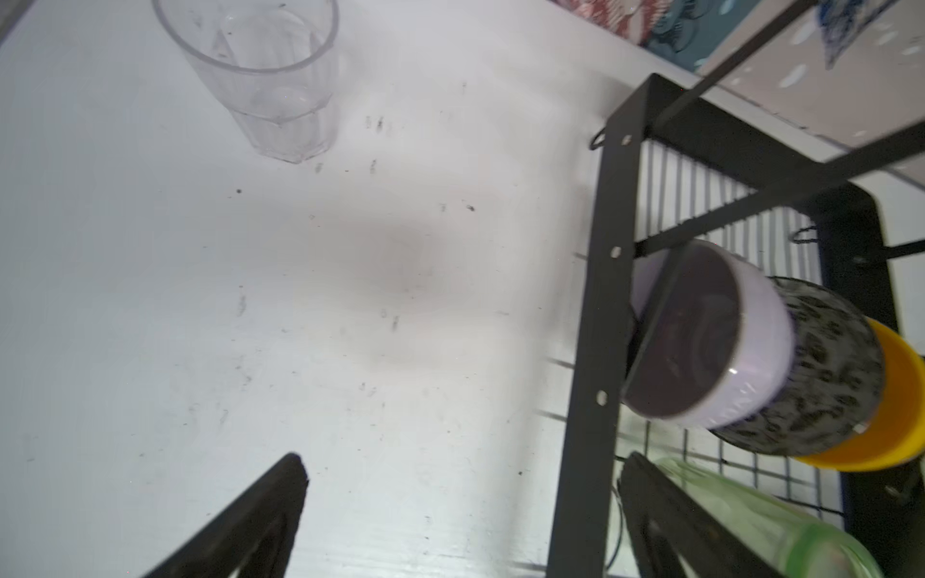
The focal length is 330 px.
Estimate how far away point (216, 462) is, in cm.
19.0
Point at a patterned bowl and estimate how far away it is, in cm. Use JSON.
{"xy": [824, 406], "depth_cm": 22.1}
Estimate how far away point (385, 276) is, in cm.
24.1
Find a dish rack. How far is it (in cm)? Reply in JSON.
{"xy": [695, 175], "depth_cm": 34.0}
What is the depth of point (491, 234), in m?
0.273
